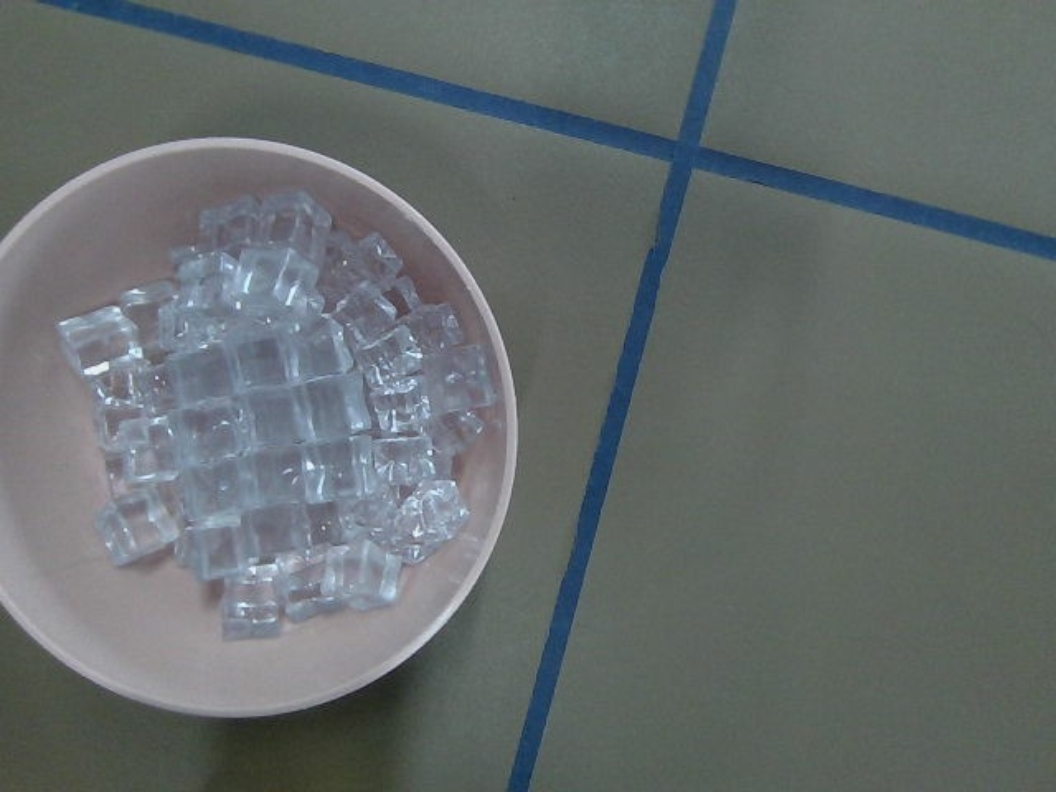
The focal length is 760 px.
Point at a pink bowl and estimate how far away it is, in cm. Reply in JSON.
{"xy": [471, 571], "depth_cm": 26.6}
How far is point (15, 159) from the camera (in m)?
0.355
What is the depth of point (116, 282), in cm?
31.0
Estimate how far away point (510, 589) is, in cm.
36.2
